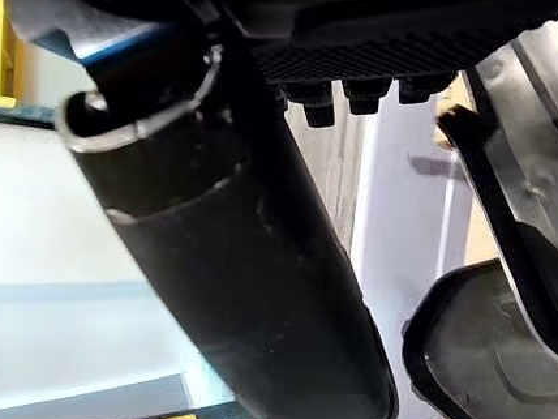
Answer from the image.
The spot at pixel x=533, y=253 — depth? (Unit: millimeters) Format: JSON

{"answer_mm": 191}

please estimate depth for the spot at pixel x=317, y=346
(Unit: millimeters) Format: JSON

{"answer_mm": 70}

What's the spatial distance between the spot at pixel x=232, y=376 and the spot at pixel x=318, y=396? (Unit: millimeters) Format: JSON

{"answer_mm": 17}

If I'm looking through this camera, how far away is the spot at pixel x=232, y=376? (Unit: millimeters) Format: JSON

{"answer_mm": 74}

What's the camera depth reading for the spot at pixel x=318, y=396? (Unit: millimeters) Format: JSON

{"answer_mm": 75}

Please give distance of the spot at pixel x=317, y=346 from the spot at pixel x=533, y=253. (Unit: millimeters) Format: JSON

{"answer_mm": 174}

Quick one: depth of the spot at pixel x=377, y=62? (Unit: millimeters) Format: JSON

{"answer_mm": 71}

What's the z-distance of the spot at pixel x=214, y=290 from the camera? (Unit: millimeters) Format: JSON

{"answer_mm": 63}

